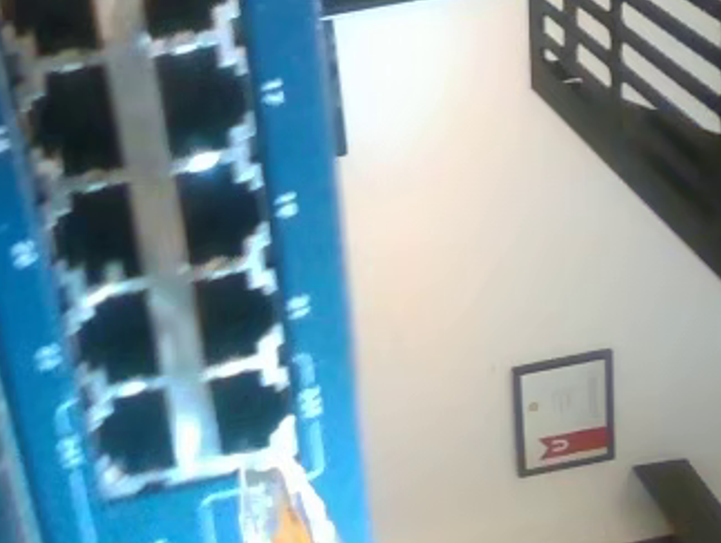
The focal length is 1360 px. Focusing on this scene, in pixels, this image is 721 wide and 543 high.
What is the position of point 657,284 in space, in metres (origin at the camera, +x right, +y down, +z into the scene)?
(0.759, 0.035, 3.518)

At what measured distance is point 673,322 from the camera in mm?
3611

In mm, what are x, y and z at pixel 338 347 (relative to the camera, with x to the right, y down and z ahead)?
(-3, 10, 171)

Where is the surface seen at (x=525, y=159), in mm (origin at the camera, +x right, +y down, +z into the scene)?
(381, -257, 3173)

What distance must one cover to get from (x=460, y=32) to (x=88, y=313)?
2.856 meters

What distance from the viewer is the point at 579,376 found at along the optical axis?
3758 mm

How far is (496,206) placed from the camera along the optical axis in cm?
322.6

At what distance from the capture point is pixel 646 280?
349.3 centimetres

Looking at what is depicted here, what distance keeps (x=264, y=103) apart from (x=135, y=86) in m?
0.015

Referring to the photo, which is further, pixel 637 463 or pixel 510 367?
pixel 637 463

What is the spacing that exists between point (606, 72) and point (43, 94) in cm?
39.6

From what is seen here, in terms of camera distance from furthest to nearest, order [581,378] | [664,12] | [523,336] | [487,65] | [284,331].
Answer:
[581,378] > [523,336] > [487,65] > [664,12] > [284,331]

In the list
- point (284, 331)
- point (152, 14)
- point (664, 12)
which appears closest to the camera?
point (152, 14)

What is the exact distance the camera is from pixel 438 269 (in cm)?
328.0

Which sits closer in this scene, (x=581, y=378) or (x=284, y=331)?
(x=284, y=331)

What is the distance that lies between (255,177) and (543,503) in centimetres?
381.8

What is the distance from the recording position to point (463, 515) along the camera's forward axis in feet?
12.581

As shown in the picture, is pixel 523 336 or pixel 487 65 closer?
pixel 487 65

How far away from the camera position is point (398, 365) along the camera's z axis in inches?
135.26

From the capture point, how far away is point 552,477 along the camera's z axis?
382.2cm

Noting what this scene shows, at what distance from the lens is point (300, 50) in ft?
0.501

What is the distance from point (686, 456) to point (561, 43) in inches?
136.51

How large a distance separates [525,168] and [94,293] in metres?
3.066
